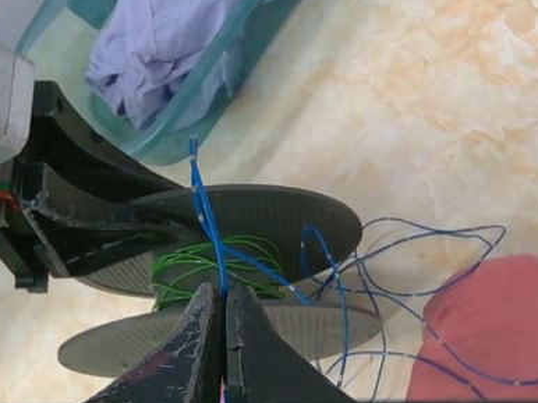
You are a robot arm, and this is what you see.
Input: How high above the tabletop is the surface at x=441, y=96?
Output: 0.0 cm
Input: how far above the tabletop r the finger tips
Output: 30.7 cm
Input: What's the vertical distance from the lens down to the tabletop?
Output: 43.5 cm
